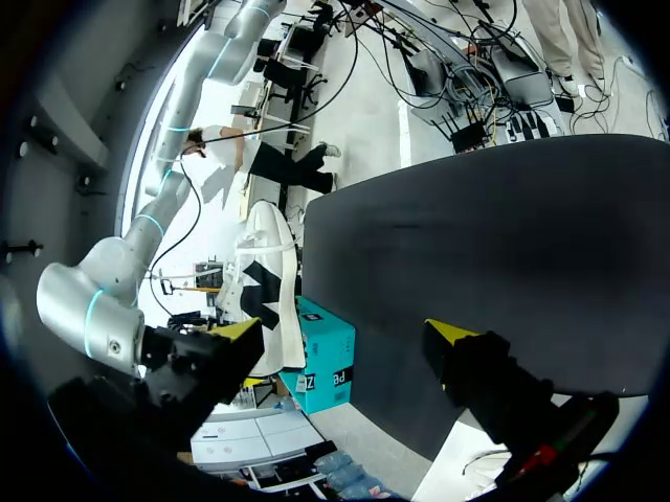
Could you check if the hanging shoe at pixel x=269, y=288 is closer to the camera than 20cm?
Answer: No
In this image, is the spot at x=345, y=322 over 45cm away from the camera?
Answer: Yes
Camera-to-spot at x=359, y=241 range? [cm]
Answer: Around 60.3cm
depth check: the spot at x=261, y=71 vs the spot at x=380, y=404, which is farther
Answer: The spot at x=261, y=71
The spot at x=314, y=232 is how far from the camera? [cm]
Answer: Around 83.7cm
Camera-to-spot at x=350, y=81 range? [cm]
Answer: Around 211.0cm
